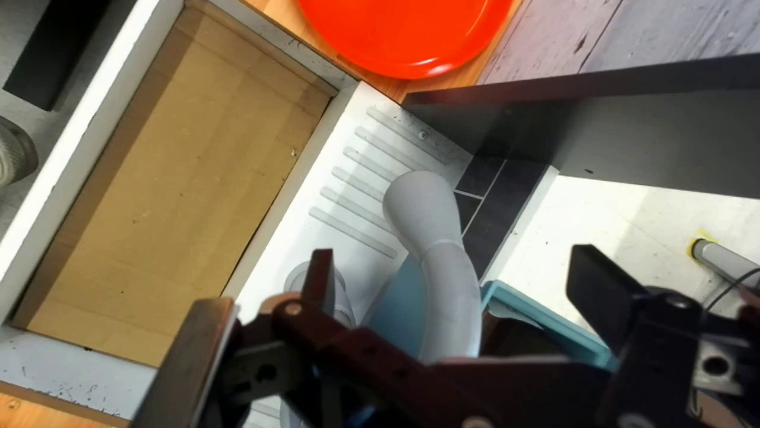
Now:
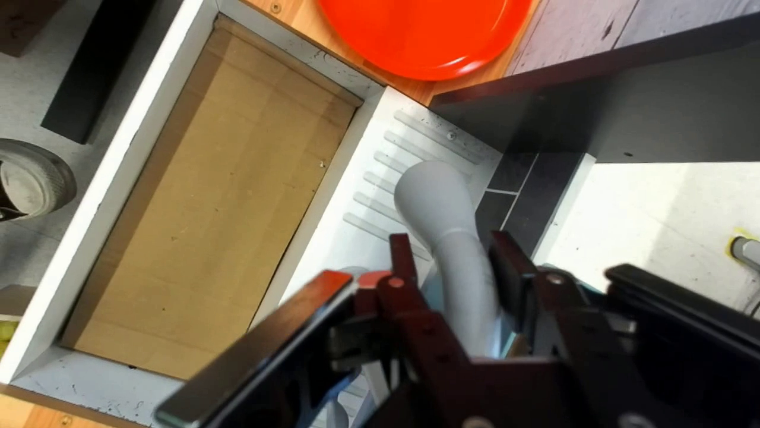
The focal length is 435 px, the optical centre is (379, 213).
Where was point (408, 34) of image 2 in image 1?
[385, 29]
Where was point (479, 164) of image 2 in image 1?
[449, 165]
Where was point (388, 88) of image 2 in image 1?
[362, 82]
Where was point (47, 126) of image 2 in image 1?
[10, 90]
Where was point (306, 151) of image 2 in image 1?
[278, 138]
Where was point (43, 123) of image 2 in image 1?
[5, 87]
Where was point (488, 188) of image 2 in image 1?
[456, 189]
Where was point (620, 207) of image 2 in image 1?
[591, 205]
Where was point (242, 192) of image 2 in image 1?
[209, 177]
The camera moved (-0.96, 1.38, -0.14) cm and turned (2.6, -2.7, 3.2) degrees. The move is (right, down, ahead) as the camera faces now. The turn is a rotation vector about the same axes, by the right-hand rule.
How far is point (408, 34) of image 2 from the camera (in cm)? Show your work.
Match in image 1: (385, 29)
Lens distortion: small
With the camera's turn undone = (385, 29) rotated by (-2.6, 2.7, -3.2) degrees = (396, 51)
Disparity in y = 51 - 34 = 17 px
Pixels from centre = 51 - 213 = -162 px
Depth = (focal length * move down - pixels from centre * move ahead) / disparity = (435 * 1.38 - (-162) * (-0.14)) / 17 = (600.3 - 22.68) / 17 = 577.62 / 17 = 34.0 cm
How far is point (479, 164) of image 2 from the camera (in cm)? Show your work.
Match in image 1: (449, 165)
Lens distortion: small
With the camera's turn undone = (449, 165) rotated by (-2.6, 2.7, -3.2) degrees = (468, 180)
Disparity in y = 180 - 164 = 16 px
Pixels from centre = 180 - 213 = -33 px
Depth = (focal length * move down - pixels from centre * move ahead) / disparity = (435 * 1.38 - (-33) * (-0.14)) / 16 = (600.3 - 4.62) / 16 = 595.68 / 16 = 37.2 cm
